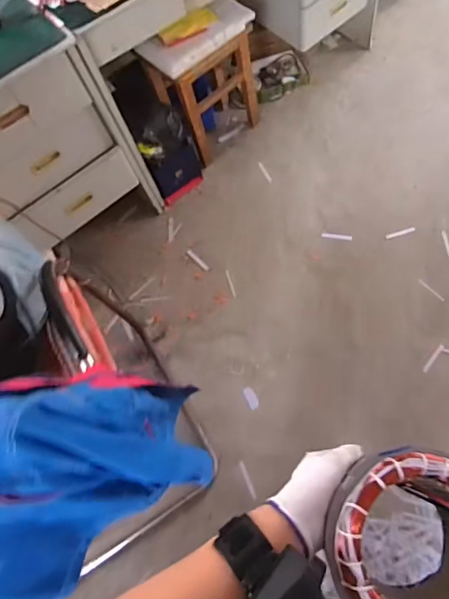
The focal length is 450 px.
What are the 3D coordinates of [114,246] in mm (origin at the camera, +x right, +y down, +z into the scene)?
(-416, -206, 1815)

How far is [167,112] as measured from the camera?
1.574 m

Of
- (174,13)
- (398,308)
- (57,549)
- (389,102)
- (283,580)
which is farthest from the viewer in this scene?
(389,102)

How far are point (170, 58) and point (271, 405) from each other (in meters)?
1.157

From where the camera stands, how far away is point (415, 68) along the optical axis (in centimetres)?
193.9

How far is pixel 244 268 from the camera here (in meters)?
1.670

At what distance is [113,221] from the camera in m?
1.828

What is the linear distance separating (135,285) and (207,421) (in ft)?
1.946

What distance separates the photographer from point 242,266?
1.675 metres

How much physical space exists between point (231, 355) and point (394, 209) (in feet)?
2.773

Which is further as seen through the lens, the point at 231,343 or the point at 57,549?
the point at 231,343

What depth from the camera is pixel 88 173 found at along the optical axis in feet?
4.877

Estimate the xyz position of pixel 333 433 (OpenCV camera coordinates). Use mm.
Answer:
(346, 419, 1400)

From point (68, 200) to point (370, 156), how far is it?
118.3 centimetres

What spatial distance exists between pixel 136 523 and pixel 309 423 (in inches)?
23.24

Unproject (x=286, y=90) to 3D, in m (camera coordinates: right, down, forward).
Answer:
(0.289, -0.948, 2.003)

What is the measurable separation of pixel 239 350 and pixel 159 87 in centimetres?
100.4

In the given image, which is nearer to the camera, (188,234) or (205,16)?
(205,16)

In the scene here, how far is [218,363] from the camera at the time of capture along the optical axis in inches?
60.22

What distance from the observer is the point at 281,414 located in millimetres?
1454

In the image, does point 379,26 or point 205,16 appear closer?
point 205,16

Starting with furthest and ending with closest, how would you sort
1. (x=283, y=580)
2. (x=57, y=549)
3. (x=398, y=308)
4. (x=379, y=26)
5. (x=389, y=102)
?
(x=379, y=26) > (x=389, y=102) > (x=398, y=308) > (x=57, y=549) > (x=283, y=580)

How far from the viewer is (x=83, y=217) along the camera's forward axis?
5.161 ft
